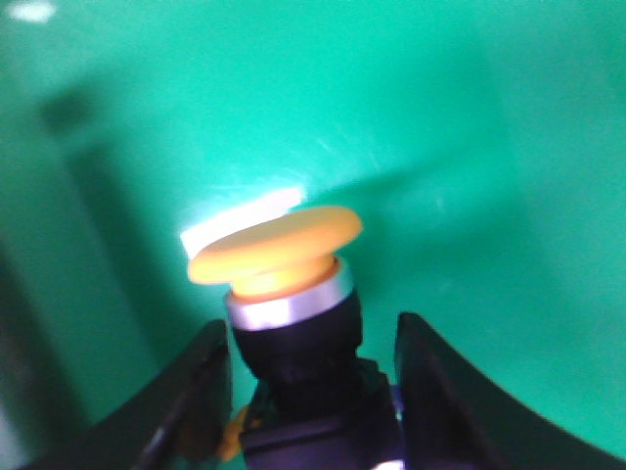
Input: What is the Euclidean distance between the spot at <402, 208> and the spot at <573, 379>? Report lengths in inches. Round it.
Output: 3in.
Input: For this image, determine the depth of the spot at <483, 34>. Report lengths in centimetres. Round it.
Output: 16cm.
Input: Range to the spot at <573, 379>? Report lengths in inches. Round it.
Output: 7in.
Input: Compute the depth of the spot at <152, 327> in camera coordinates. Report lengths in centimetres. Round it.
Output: 17cm.
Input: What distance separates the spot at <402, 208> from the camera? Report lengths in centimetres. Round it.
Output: 17cm.
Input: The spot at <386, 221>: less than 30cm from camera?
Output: Yes.
